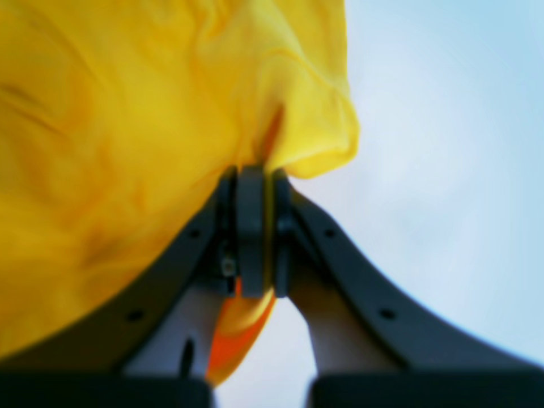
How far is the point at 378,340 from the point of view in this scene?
5.4 centimetres

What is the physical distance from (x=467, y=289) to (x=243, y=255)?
0.627 ft

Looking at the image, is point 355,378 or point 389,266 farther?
point 389,266

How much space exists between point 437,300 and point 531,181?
0.118 m

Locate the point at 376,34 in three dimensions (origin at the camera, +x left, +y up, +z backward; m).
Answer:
(-0.080, 0.130, -0.239)

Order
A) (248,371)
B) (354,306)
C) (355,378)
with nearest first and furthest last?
1. (355,378)
2. (354,306)
3. (248,371)

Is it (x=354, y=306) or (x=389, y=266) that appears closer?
(x=354, y=306)

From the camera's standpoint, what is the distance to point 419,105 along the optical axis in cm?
23.4

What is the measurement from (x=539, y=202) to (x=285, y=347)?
0.702 feet

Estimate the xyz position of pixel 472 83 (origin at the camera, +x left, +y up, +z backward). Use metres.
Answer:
(-0.154, 0.093, -0.243)

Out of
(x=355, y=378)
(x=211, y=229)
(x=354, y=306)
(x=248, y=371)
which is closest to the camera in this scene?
(x=355, y=378)

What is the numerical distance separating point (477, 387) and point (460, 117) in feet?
0.810

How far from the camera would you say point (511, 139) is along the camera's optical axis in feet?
0.785

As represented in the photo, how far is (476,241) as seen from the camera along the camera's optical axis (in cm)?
22.3

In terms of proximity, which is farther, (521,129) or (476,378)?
(521,129)

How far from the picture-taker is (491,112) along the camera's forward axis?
241 millimetres

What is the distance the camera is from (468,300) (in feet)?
0.706

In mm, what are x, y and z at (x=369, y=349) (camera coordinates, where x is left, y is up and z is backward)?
(-17, -26, -56)

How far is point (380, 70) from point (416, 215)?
4.35 inches

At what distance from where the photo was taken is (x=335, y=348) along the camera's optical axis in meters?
0.072

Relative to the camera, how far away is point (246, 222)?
9.4 centimetres

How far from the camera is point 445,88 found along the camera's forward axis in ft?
0.784

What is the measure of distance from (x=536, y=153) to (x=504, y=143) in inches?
1.07
